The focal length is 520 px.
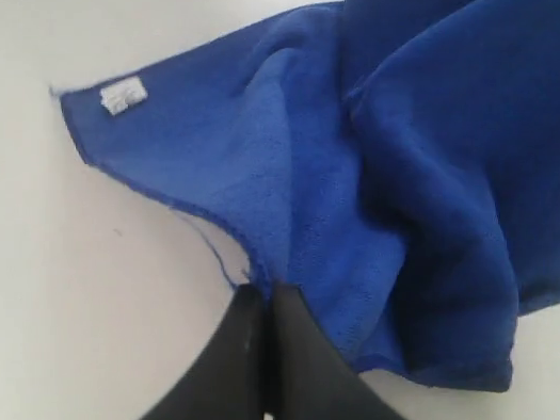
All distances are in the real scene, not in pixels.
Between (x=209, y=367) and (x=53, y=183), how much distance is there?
0.936 ft

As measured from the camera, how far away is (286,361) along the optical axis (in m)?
0.086

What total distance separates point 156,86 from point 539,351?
30.4 cm

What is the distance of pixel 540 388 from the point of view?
1.145ft

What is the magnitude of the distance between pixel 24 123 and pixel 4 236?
7.5 centimetres

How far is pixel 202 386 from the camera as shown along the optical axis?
77 mm

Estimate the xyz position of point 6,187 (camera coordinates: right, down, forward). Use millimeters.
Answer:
(-171, -14, 326)

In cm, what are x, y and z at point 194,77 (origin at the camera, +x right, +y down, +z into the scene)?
(-5.7, -8.9, 34.7)

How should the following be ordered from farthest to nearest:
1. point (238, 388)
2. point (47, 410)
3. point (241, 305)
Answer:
point (47, 410)
point (241, 305)
point (238, 388)

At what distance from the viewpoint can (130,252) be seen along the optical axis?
13.01 inches

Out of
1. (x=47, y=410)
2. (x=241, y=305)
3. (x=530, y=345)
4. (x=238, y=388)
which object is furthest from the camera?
(x=530, y=345)

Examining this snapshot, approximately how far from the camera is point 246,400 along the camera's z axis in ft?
0.249

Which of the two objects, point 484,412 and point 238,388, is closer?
point 238,388

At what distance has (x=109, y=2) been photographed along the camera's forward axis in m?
0.363

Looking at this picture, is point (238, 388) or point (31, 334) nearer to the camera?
point (238, 388)

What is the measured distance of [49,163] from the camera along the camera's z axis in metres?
0.334

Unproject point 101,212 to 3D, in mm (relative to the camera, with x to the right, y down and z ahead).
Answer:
(-114, 2, 333)

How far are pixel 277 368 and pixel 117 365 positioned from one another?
0.251m

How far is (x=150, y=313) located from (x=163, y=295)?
1.3 centimetres

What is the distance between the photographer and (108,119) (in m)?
0.338

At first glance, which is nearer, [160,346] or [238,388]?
[238,388]

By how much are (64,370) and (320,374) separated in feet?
0.884

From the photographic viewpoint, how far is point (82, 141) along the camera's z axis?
332 millimetres
